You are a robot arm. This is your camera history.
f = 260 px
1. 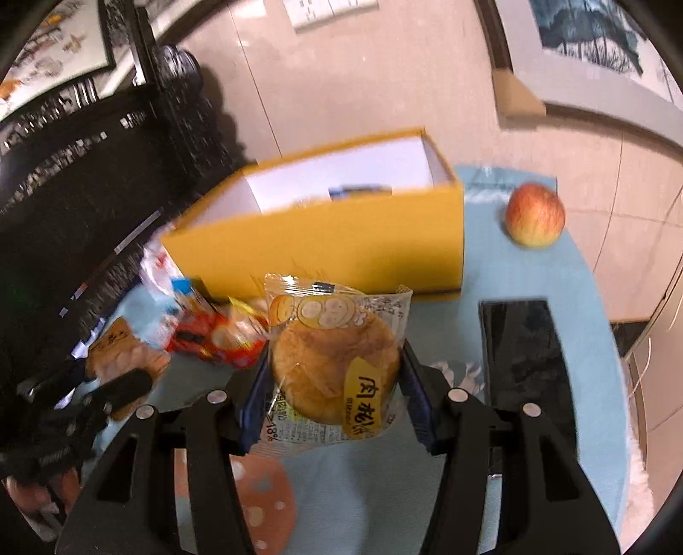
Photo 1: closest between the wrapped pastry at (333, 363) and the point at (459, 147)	wrapped pastry at (333, 363)
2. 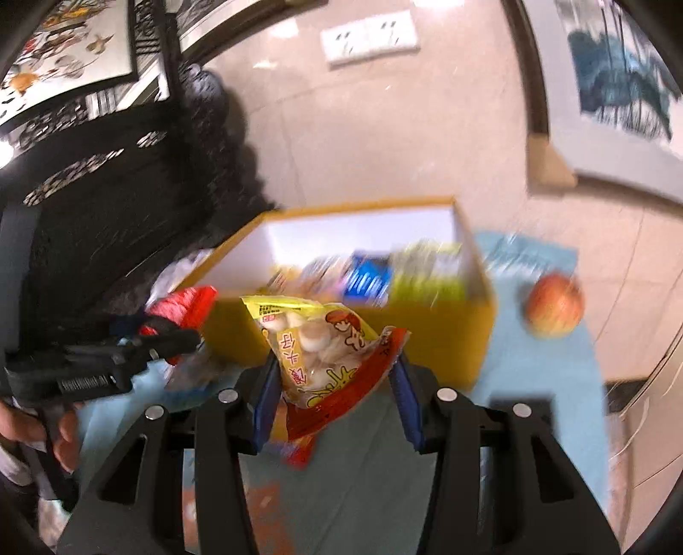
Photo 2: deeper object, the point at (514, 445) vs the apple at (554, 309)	apple at (554, 309)
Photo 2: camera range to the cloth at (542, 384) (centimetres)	19.6
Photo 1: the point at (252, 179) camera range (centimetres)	43.5
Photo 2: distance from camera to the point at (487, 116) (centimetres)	32.8
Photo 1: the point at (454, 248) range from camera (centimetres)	19.9
